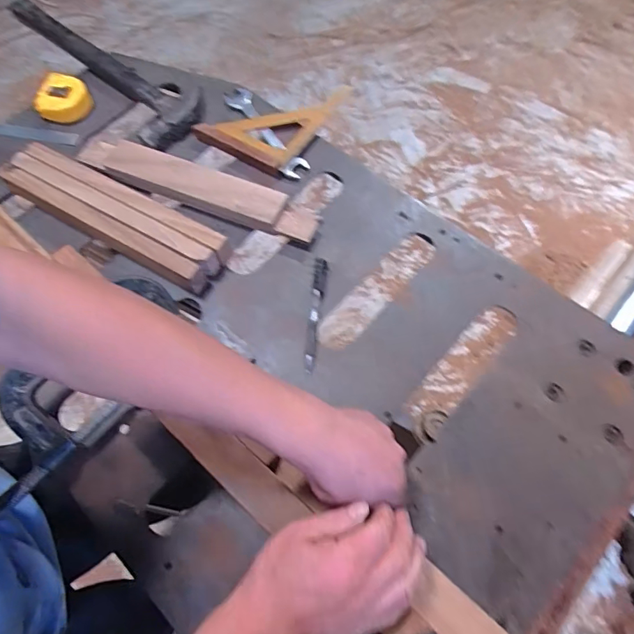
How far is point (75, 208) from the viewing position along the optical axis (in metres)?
0.565

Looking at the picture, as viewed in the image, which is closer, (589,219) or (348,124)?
(589,219)

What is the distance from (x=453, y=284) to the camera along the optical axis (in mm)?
553

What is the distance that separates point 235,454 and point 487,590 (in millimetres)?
259

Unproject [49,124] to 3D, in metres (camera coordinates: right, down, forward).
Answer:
(-0.377, -0.272, 0.664)

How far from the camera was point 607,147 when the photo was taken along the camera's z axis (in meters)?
1.644

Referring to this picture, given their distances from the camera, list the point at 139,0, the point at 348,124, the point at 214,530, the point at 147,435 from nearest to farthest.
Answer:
the point at 214,530
the point at 147,435
the point at 348,124
the point at 139,0

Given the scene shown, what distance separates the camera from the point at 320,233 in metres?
0.577

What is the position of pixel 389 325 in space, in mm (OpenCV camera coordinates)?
(83, 9, 537)

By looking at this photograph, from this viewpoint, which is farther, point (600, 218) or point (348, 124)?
point (348, 124)

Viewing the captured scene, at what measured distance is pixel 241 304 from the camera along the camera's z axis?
0.546 meters

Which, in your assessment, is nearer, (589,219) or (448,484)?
(448,484)

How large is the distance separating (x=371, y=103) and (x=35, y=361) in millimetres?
1768

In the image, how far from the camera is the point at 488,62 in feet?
5.921

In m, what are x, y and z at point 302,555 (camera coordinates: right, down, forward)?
(-0.010, 0.169, 0.336)

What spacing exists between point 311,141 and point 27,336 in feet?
1.484

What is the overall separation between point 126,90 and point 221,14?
1.561 m

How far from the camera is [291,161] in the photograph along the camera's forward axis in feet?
2.018

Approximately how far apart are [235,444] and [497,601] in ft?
0.898

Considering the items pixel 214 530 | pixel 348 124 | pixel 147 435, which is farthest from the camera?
pixel 348 124

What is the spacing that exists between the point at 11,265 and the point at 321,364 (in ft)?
1.013

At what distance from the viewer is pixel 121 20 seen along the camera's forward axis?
189.9 centimetres

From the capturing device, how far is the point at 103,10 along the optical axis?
77.25 inches
